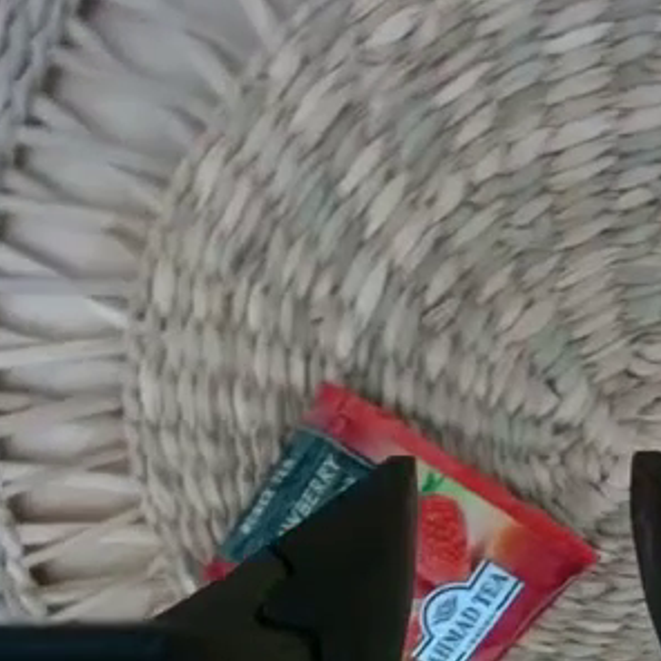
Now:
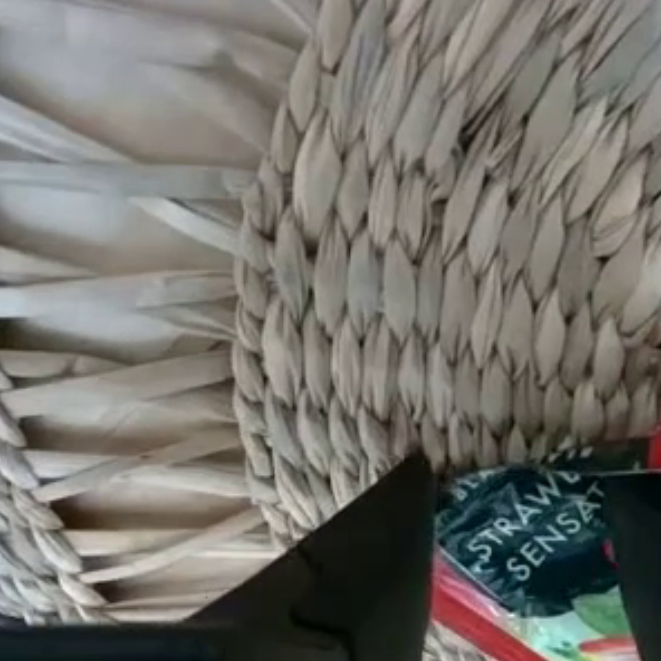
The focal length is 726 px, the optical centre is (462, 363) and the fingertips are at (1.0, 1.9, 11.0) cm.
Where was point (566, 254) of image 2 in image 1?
[297, 321]
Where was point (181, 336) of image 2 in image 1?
[94, 379]
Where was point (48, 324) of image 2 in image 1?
[19, 374]
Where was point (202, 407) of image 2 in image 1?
[105, 428]
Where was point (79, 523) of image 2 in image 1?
[25, 517]
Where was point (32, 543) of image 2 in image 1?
out of view
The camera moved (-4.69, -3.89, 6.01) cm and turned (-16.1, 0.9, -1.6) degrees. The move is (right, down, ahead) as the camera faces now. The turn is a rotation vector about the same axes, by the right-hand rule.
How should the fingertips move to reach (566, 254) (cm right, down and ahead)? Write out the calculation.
Match in image 1: (297, 321)
Lens distortion: small
Without the rotation = (297, 321) rotated by (16.1, -0.9, 1.6) degrees = (279, 101)
Parallax in x = 279 - 566 = -287 px
Pixels from centre = 279 - 462 = -183 px
Depth = (focal length * move right - pixels from centre * move ahead) / parallax = (726 * (-4.69) - (-183) * 6.01) / (-287) = (-3404.94 - (-1099.83)) / (-287) = -2305.11 / (-287) = 8.0 cm
Right of the camera = (x - centre x) * depth / focal length = (566 - 462) * 8.0 / 726 = 1.1 cm
Down from the camera = (y - centre y) * depth / focal length = (254 - 363) * 8.0 / 726 = -1.2 cm
From the fingertips = (right, down, depth) - fingertips = (1.1, -1.2, 8.0) - (1.0, 1.9, 11.0) = (0.1, -3.1, -3.0) cm
Between the fingers? no
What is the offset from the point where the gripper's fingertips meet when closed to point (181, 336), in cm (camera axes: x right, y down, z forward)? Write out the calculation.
Match in image 1: (94, 379)
Lens distortion: small
Without the rotation = (94, 379) rotated by (16.1, -0.9, 1.6) degrees = (68, 159)
Parallax in y = 159 - 336 = -177 px
Pixels from centre = 159 - 363 = -204 px
Depth = (focal length * move down - pixels from centre * move ahead) / parallax = (726 * (-3.89) - (-204) * 6.01) / (-177) = (-2824.14 - (-1226.04)) / (-177) = -1598.1 / (-177) = 9.0 cm
Right of the camera = (x - centre x) * depth / focal length = (181 - 462) * 9.0 / 726 = -3.5 cm
Down from the camera = (y - centre y) * depth / focal length = (336 - 363) * 9.0 / 726 = -0.3 cm
From the fingertips = (right, down, depth) - fingertips = (-3.5, -0.3, 9.0) - (1.0, 1.9, 11.0) = (-4.5, -2.2, -2.0) cm
Between the fingers? no
